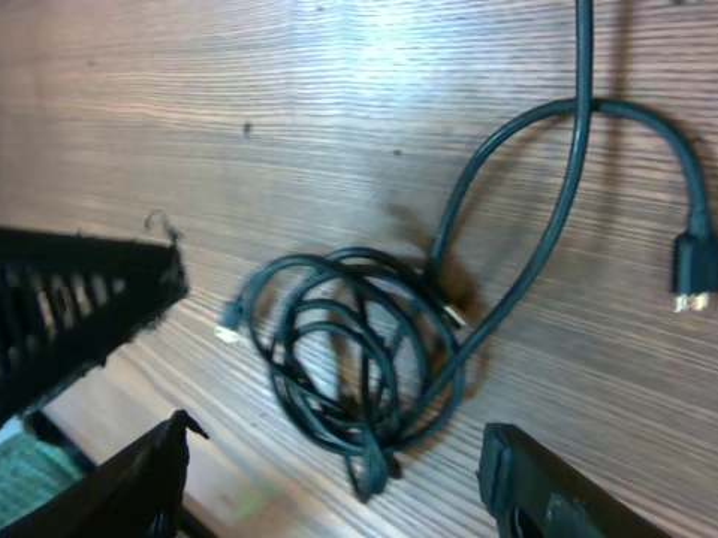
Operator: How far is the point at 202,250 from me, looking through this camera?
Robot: 35.9cm
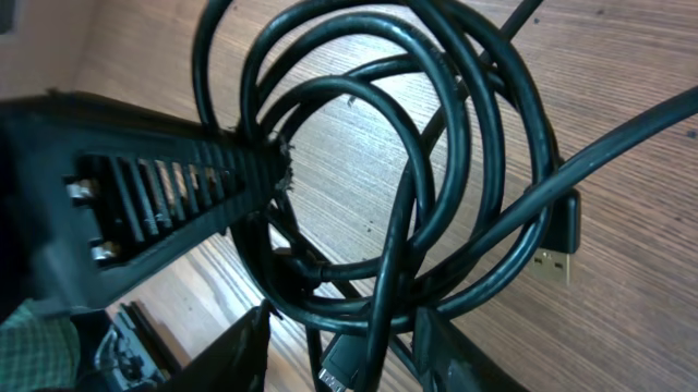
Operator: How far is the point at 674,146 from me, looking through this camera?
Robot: 19.6cm
